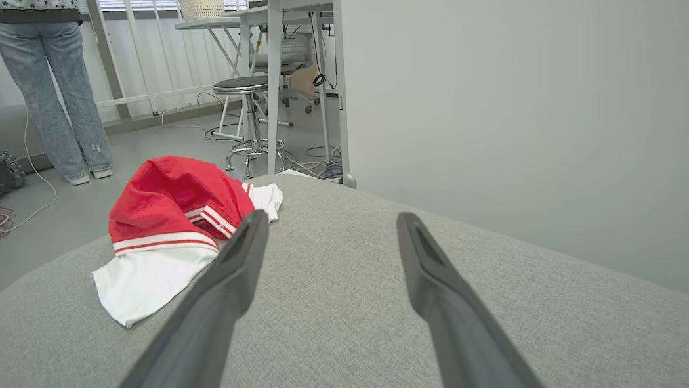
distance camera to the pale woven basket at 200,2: 71.3in
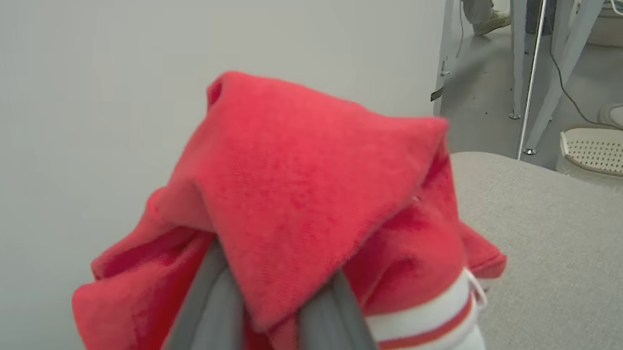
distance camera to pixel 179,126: 18.2in
